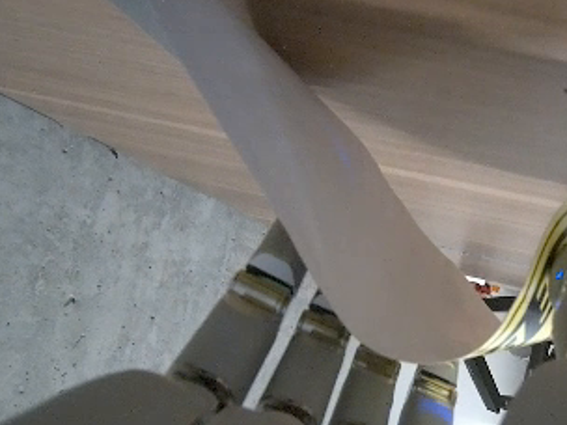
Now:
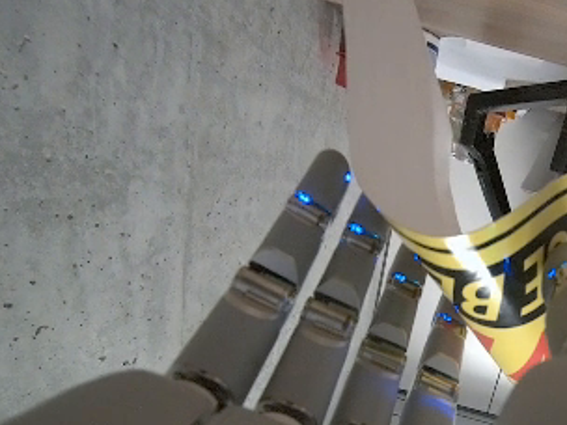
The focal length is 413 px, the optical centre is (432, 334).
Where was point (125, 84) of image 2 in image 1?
[155, 345]
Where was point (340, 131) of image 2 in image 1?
hidden
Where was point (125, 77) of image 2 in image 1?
[156, 339]
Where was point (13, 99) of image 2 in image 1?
[59, 386]
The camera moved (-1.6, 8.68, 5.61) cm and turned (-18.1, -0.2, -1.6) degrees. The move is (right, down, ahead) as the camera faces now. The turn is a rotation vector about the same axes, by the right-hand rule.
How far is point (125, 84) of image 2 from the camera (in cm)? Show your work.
Same point in image 1: (155, 345)
Lens distortion: small, but non-square pixels can throw off triangulation
Depth by eye ≈ 43.9 cm
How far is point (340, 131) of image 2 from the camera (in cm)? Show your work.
Same point in image 1: hidden, so can't triangulate
Depth by eye ≈ 116.7 cm
